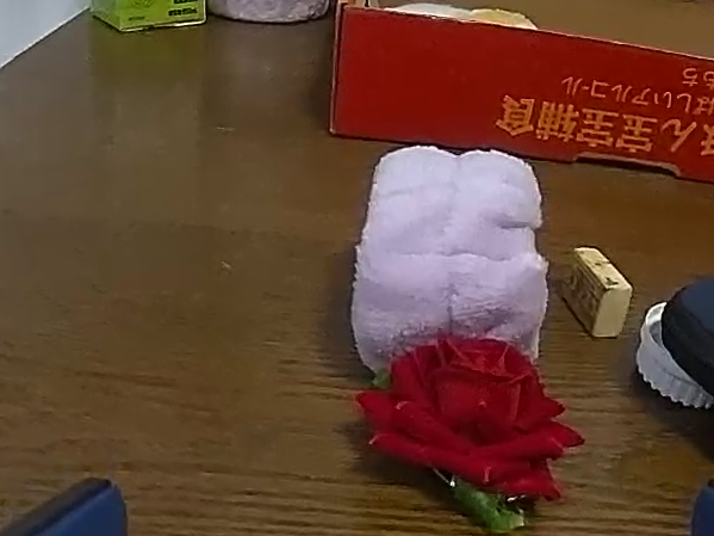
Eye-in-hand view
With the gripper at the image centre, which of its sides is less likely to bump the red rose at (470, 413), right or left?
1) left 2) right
1)
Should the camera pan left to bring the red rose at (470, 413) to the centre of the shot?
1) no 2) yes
1)
